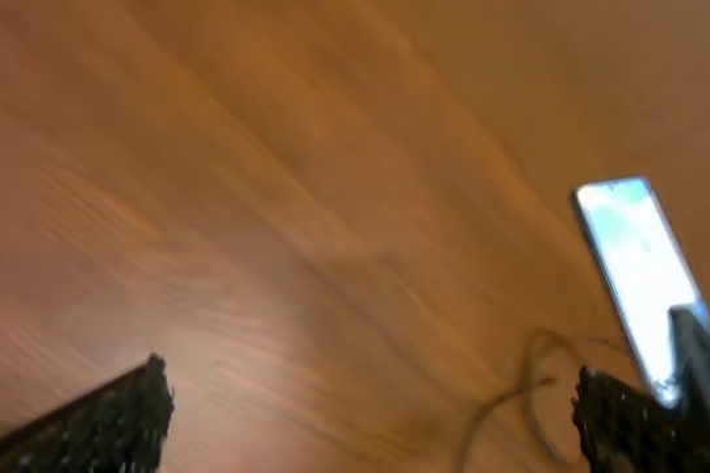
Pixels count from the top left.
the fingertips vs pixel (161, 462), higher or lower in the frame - Higher.
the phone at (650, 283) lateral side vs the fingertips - Right.
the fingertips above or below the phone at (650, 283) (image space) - Below.
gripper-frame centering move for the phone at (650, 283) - Right by 0.20 m, then down by 0.10 m.
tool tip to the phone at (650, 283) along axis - 0.20 m.
